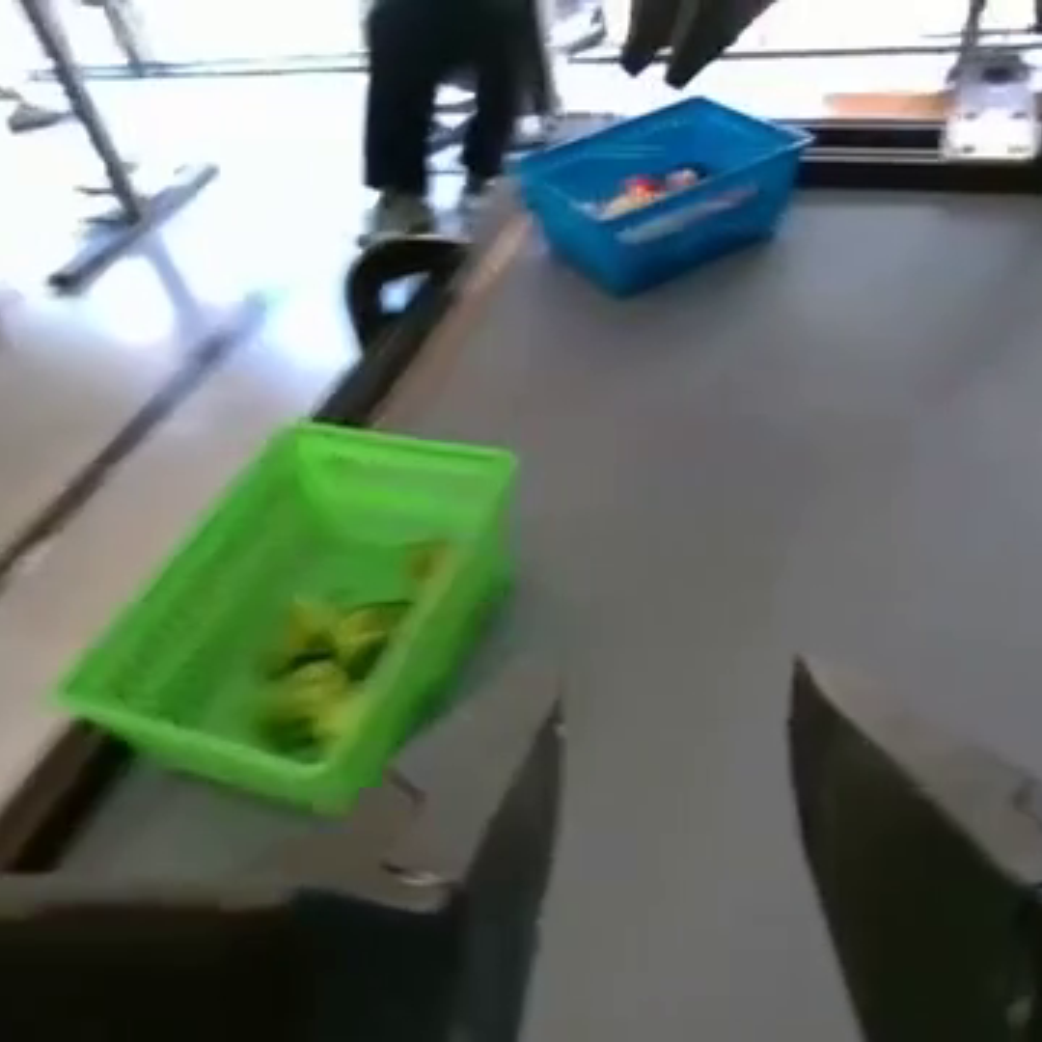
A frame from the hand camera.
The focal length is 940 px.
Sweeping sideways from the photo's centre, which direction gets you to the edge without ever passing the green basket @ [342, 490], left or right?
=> right
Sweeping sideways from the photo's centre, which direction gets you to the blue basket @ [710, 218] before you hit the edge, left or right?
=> right
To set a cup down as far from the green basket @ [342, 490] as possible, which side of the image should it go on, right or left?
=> right
